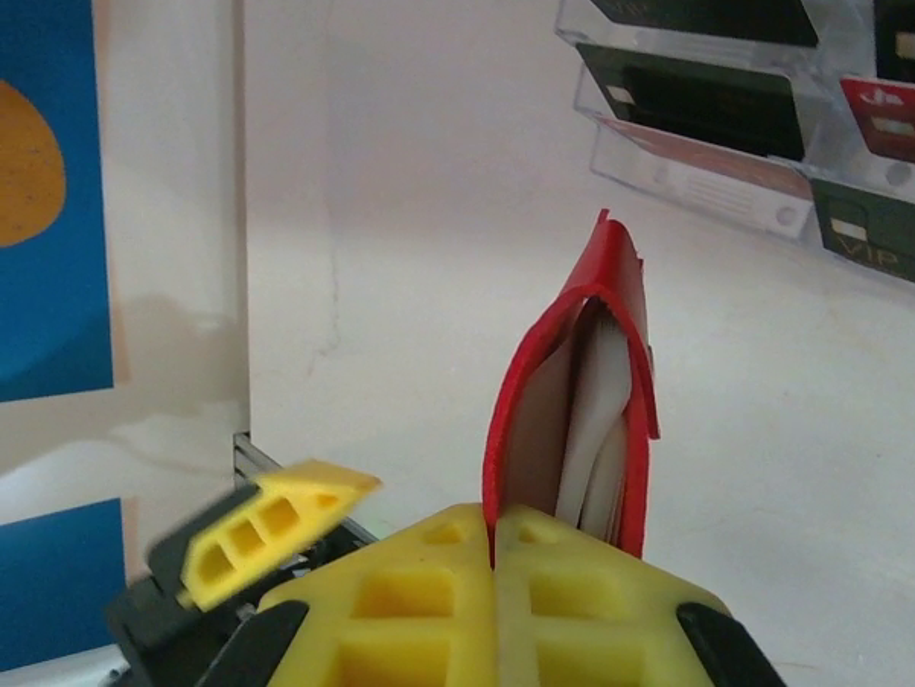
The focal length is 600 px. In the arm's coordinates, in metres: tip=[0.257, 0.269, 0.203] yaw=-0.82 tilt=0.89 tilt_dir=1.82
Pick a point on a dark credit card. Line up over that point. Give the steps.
Dark credit card: at (716, 104)
Where the gripper would land: (566, 505)
Offset right in the image ≈ -0.036 m (measured in the arm's xy plane; from this camera angle, the point appears right of the landing spot)
Offset up in the image ≈ 0.099 m
Image right, in the arm's axes = (cos(yaw), sin(yaw)) = (cos(-0.82), sin(-0.82)) = (0.682, -0.731)
Image up, in the arm's axes = (-sin(yaw), cos(yaw)) = (0.731, 0.682)
Move = offset right * image right + offset up * image up = -0.036 * (0.682, -0.731) + 0.099 * (0.731, 0.682) = (0.048, 0.094) m
New position = tip + move = (0.257, 0.269) + (0.048, 0.094) = (0.305, 0.363) m
Length of the move = sqrt(0.048^2 + 0.094^2) = 0.106 m
Lined up before moving (within 0.02 m)? 0.106 >= 0.02, so no
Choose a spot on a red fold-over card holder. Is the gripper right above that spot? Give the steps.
Red fold-over card holder: at (567, 352)
Where the gripper would land: (566, 505)
Offset right in the image ≈ -0.001 m
Offset up in the image ≈ 0.027 m
Image right, in the arm's axes = (cos(yaw), sin(yaw)) = (cos(-0.82), sin(-0.82)) = (0.682, -0.731)
Image up, in the arm's axes = (-sin(yaw), cos(yaw)) = (0.731, 0.682)
Move = offset right * image right + offset up * image up = -0.001 * (0.682, -0.731) + 0.027 * (0.731, 0.682) = (0.019, 0.019) m
New position = tip + move = (0.257, 0.269) + (0.019, 0.019) = (0.276, 0.288) m
Length of the move = sqrt(0.019^2 + 0.019^2) = 0.027 m
Lined up (within 0.02 m)? 0.027 >= 0.02, so no
